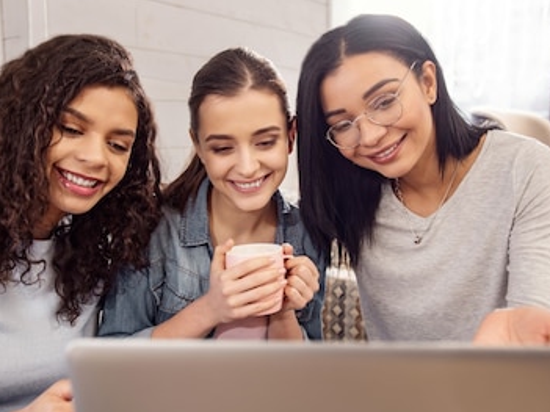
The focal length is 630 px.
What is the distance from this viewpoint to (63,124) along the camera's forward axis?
3.24 feet

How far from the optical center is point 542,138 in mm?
2870

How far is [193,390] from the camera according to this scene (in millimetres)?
403

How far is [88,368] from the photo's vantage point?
401 millimetres

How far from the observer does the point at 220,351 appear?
39cm

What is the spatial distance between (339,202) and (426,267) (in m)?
0.22

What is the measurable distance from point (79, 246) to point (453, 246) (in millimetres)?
714

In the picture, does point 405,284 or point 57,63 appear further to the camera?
point 405,284

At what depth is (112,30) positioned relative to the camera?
6.01 ft

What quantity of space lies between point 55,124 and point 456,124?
2.61ft

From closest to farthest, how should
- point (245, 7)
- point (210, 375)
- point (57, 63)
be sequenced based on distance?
point (210, 375), point (57, 63), point (245, 7)

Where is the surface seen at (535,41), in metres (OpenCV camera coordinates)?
(1.36, -0.86, 3.33)

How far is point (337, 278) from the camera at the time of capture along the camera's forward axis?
2.12 meters

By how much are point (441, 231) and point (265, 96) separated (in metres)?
0.44

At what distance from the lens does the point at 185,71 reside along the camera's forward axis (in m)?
2.08

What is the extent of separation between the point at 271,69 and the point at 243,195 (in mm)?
268

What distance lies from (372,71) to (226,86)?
27 centimetres

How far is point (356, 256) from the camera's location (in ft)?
4.36

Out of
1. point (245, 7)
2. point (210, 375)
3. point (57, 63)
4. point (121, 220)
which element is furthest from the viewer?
point (245, 7)

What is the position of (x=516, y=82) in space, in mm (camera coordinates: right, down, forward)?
(1296, -663, 3405)

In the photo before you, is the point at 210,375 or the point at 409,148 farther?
the point at 409,148

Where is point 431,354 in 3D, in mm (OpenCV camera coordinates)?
(97, 92, 388)

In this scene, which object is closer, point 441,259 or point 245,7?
point 441,259
